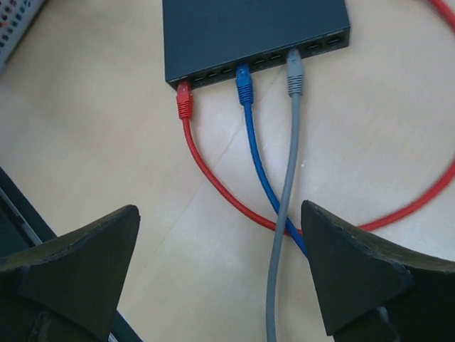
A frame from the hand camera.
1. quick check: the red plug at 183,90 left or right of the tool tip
left
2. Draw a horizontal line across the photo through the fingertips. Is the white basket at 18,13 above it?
Yes.
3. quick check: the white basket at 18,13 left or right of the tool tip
left
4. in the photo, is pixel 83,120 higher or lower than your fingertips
Higher.
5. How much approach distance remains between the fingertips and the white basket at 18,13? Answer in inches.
12
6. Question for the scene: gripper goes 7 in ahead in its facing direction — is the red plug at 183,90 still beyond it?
No.
